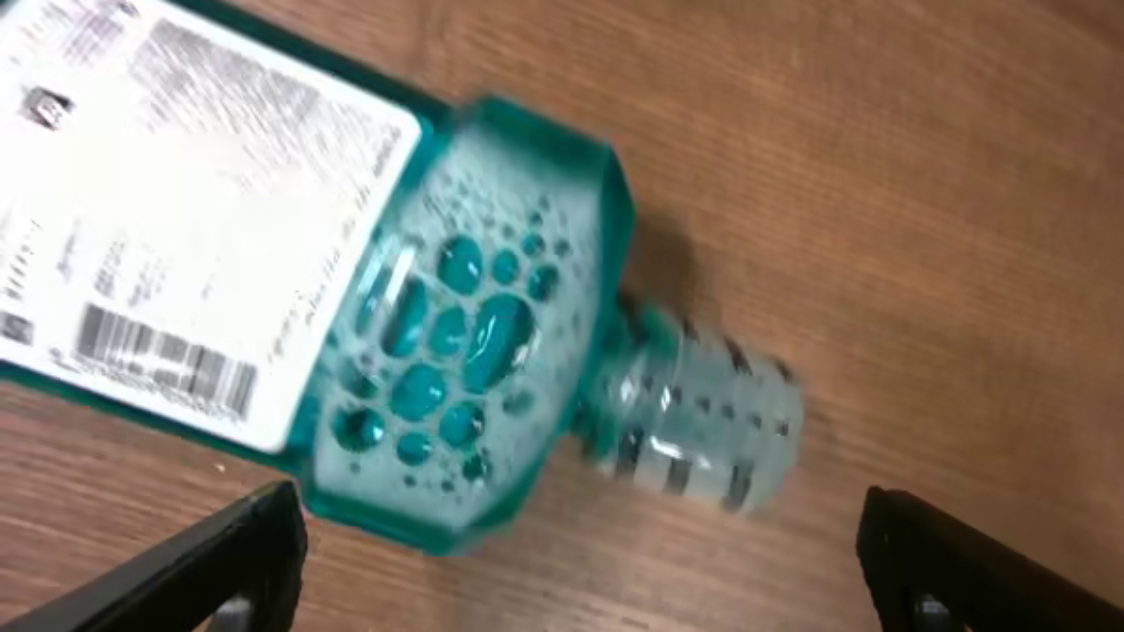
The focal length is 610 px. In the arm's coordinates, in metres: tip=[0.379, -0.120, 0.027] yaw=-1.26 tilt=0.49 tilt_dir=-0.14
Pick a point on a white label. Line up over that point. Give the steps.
White label: pixel (202, 163)
Spot straight below the gripper: (558, 453)
Offset right in the image: about -0.056 m
Offset up in the image: about 0.053 m
Image right, in the arm's axes = (cos(yaw), sin(yaw)) = (cos(-1.26), sin(-1.26)) = (0.306, -0.952)
Image up, in the arm's axes = (-sin(yaw), cos(yaw)) = (0.952, 0.306)
Move = offset right * image right + offset up * image up = -0.056 * (0.306, -0.952) + 0.053 * (0.952, 0.306) = (0.033, 0.070) m
Target = tip + move = (0.379, -0.120) + (0.033, 0.070) = (0.412, -0.050) m
Length of the move = sqrt(0.033^2 + 0.070^2) = 0.077 m
Lined up to begin with (within 0.02 m)? 0.077 >= 0.02, so no
